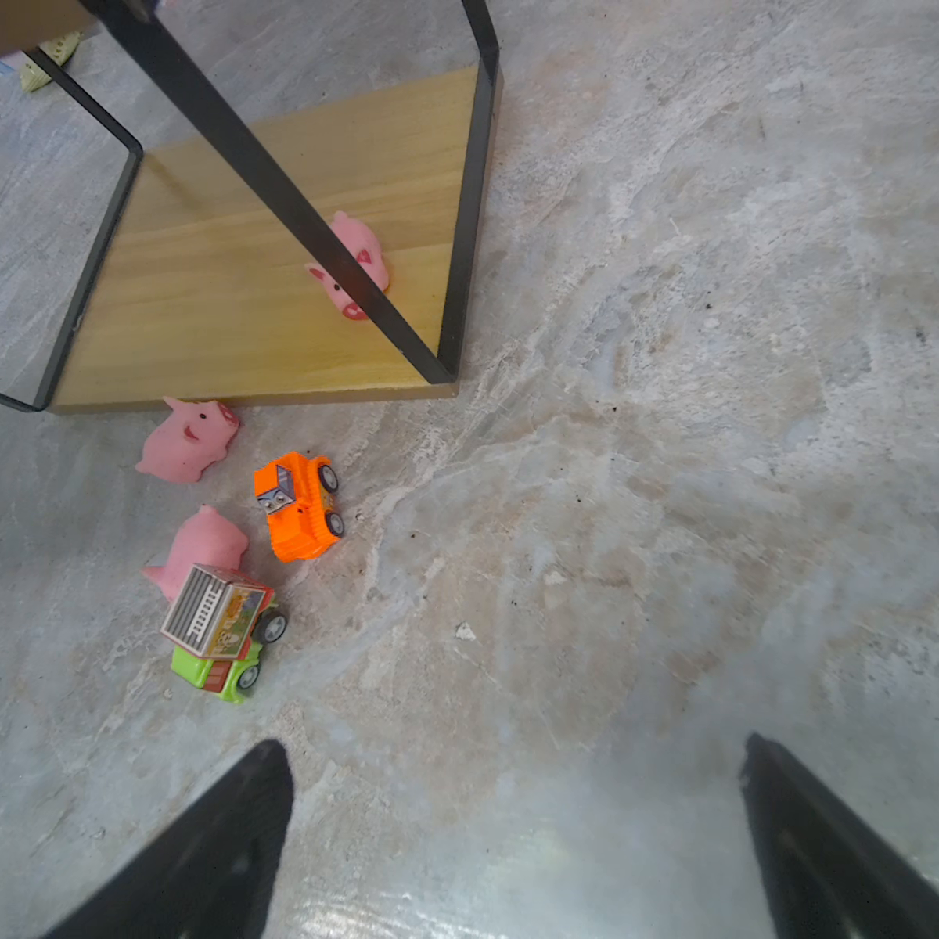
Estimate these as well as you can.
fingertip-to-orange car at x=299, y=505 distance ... 17.4 centimetres.
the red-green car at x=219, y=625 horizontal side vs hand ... Left.
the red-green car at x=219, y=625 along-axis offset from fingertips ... 10.3 centimetres.
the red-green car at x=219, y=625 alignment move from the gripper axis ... 11.8 centimetres to the left, 6.2 centimetres down.
